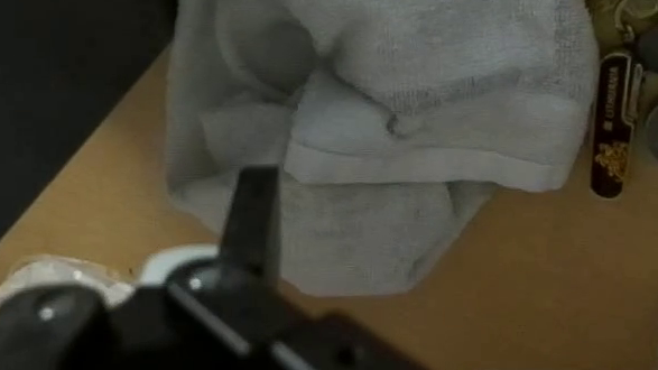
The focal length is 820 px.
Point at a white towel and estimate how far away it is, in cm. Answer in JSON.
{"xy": [385, 65], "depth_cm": 33.1}
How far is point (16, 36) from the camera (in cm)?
27.0
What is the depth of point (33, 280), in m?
0.523
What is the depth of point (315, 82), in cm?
34.8
